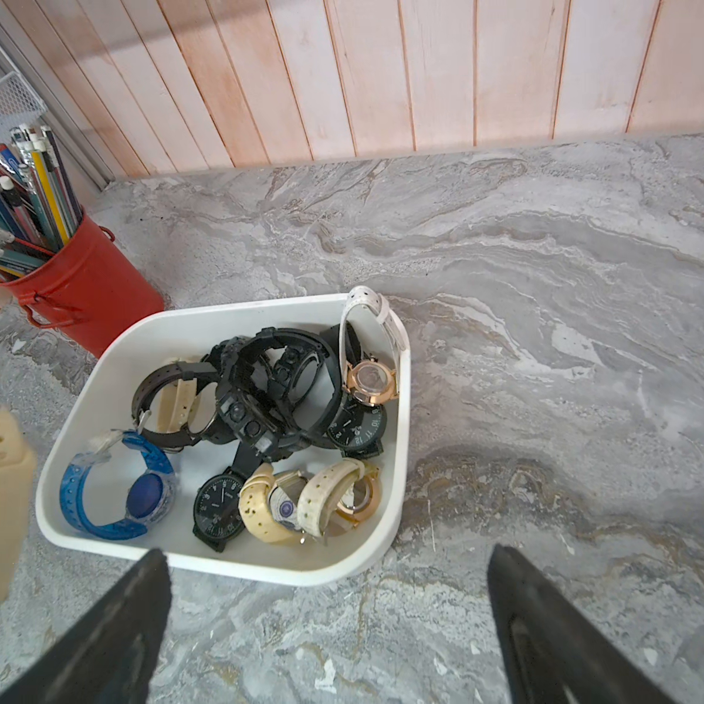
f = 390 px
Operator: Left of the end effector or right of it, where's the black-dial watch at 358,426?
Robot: right
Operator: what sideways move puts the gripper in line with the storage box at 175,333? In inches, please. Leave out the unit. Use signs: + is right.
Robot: -5.3
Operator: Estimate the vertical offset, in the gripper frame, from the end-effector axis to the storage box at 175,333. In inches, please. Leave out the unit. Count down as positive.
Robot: 2.0
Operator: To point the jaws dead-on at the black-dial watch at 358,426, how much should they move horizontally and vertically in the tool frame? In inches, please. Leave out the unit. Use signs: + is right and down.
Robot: 0.5, 2.5
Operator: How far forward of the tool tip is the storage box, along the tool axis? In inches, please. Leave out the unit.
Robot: 9.3
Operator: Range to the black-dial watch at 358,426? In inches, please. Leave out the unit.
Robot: 9.7
